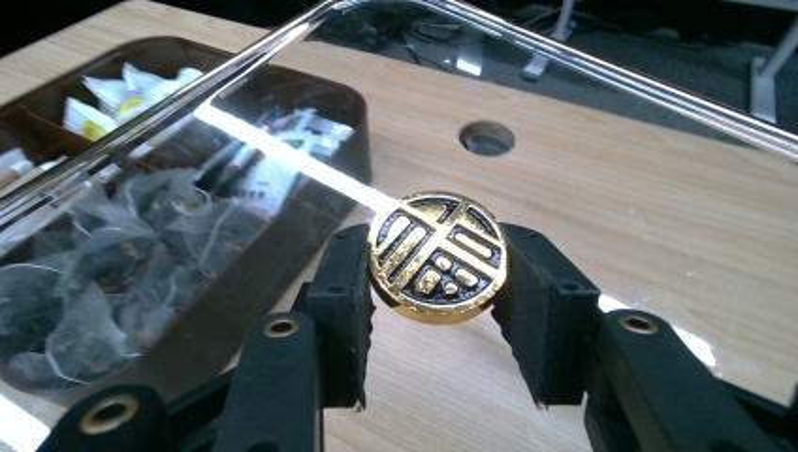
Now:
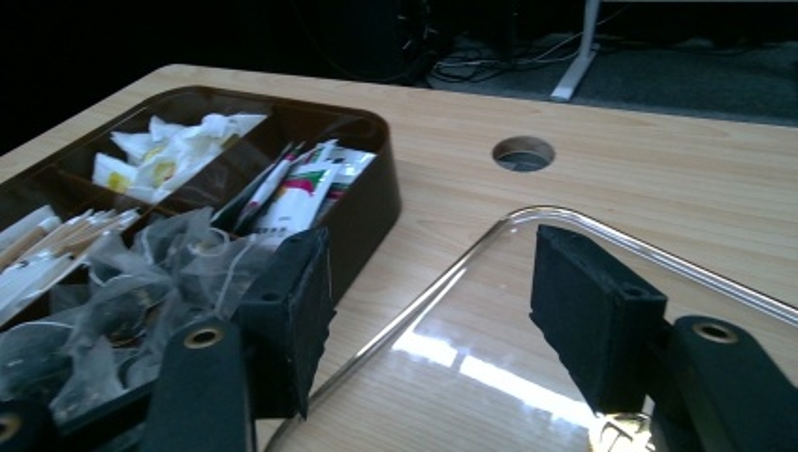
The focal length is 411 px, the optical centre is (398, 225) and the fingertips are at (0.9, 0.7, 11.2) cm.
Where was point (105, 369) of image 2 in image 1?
[99, 312]
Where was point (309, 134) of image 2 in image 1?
[286, 98]
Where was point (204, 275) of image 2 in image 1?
[188, 233]
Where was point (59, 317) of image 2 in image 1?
[45, 261]
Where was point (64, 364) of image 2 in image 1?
[55, 304]
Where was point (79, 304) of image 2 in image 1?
[64, 250]
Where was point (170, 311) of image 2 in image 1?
[157, 263]
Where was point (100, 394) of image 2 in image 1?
[96, 333]
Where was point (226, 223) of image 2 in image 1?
[207, 183]
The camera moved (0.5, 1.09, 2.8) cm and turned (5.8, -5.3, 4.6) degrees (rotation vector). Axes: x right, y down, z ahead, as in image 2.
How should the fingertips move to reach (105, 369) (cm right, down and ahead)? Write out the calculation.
Same point in image 1: (99, 312)
Lens distortion: small
Without the rotation = (99, 312) rotated by (-5.8, 5.3, -4.6) degrees = (155, 372)
Disparity in x = 155 - 105 = 50 px
Pixels from centre = 155 - 398 = -243 px
Depth = (focal length × move right - pixels from centre × move ahead) / disparity = (411 × 0.5 - (-243) × 2.8) / 50 = (205.5 - (-680.4)) / 50 = 885.9 / 50 = 17.7 cm
Right of the camera ≈ -12.8 cm
Down from the camera ≈ 6.3 cm
From the fingertips = (right, down, depth) - fingertips = (-12.8, 6.3, 17.7) - (0.9, 0.7, 11.2) = (-13.7, 5.6, 6.5) cm
If I closed now, would that point be between the fingertips? no
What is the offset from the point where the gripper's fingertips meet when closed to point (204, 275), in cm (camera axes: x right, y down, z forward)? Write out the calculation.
Same point in image 1: (188, 233)
Lens distortion: small
Without the rotation = (188, 233) rotated by (-5.8, 5.3, -4.6) degrees = (235, 288)
Disparity in x = 235 - 204 = 31 px
Pixels from centre = 235 - 398 = -163 px
Depth = (focal length × move right - pixels from centre × move ahead) / disparity = (411 × 0.5 - (-163) × 2.8) / 31 = (205.5 - (-456.4)) / 31 = 661.9 / 31 = 21.4 cm
Right of the camera = (x - centre x) × depth / focal length = (204 - 398) × 21.4 / 411 = -10.1 cm
Down from the camera = (y - centre y) × depth / focal length = (275 - 225) × 21.4 / 411 = 2.6 cm
From the fingertips = (right, down, depth) - fingertips = (-10.1, 2.6, 21.4) - (0.9, 0.7, 11.2) = (-11.0, 1.9, 10.2) cm
If I closed now, would that point be between the fingertips? no
